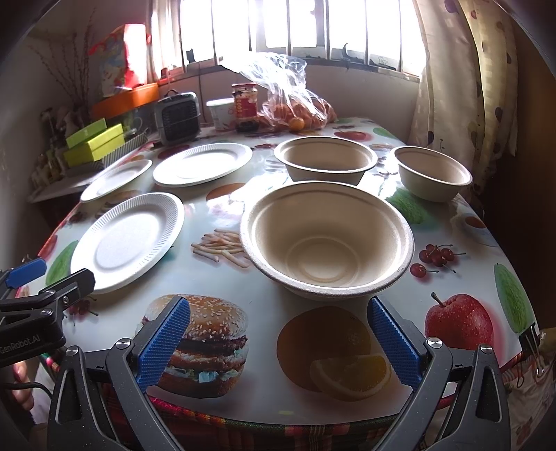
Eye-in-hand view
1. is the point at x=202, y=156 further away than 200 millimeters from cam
yes
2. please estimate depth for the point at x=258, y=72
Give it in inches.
18.2 inches
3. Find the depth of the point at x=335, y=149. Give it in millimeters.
289 millimeters
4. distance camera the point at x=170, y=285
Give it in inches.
6.6 inches
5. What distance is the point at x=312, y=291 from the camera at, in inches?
4.3 inches
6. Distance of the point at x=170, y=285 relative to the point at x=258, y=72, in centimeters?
57.8 centimeters
